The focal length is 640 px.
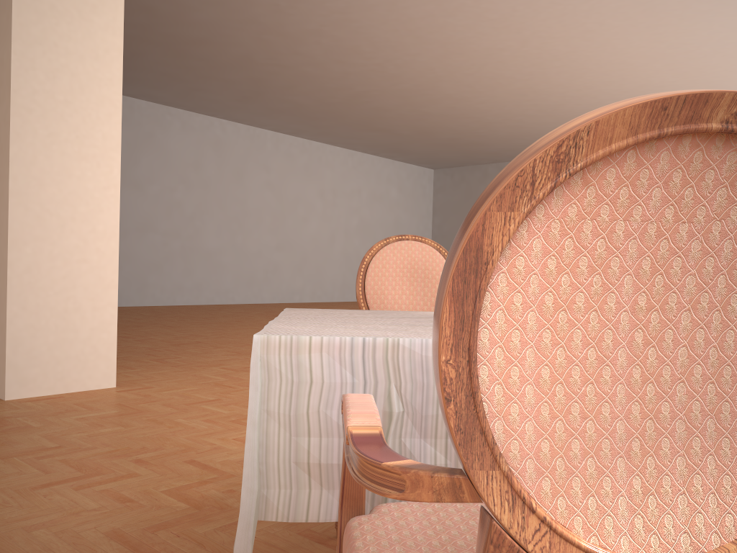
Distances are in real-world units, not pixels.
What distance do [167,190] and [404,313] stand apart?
12.0m

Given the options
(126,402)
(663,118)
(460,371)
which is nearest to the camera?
(663,118)

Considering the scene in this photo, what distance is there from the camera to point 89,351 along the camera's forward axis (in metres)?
3.98

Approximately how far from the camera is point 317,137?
1541 centimetres

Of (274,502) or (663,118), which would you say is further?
(274,502)

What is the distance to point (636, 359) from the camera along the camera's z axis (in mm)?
534

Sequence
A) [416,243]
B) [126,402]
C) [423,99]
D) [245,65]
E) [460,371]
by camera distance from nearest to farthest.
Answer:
[460,371] → [416,243] → [126,402] → [245,65] → [423,99]

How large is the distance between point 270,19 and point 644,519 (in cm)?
859

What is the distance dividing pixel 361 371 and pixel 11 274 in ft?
10.7

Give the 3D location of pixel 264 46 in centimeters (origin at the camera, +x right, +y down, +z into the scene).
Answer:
(-150, -343, 921)

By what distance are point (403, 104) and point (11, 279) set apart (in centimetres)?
957

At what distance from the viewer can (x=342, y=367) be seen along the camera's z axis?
1.05 meters

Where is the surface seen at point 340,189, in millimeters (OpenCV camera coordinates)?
(-737, -2451, 16553)

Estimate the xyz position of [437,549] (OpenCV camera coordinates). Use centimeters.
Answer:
(9, 34, 82)

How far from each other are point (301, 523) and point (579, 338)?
166 cm

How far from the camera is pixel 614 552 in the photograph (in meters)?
0.53

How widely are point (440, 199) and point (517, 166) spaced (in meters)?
19.2

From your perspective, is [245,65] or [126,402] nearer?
[126,402]

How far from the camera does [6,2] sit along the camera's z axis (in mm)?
3636

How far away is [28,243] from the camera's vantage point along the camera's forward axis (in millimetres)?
3690

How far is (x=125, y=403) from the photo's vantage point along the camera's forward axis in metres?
3.64

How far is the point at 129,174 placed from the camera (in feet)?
40.1

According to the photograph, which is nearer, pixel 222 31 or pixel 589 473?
pixel 589 473
